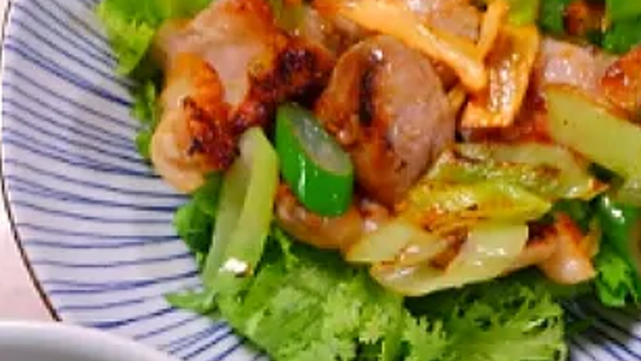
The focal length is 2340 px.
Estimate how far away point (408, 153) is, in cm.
49.0
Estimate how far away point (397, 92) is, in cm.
48.7
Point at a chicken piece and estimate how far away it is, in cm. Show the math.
Position in the image: (234, 84)
Opposite edges: (161, 172), (274, 17)
Size in the image = sqrt((274 - 161)^2 + (172 - 17)^2) = 192 px
Actual size ≈ 4.0 cm
Distance from the camera = focal length * actual size / size in the image = 2340 * 4.0 / 192 = 48.8 cm
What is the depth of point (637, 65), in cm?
49.1
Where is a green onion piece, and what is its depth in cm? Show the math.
Position in the image: (243, 211)
Opposite edges: (216, 284), (259, 130)
Size in the image = sqrt((259 - 216)^2 + (284 - 130)^2) = 160 px
Actual size ≈ 3.3 cm
Distance from the camera = focal length * actual size / size in the image = 2340 * 3.3 / 160 = 48.3 cm
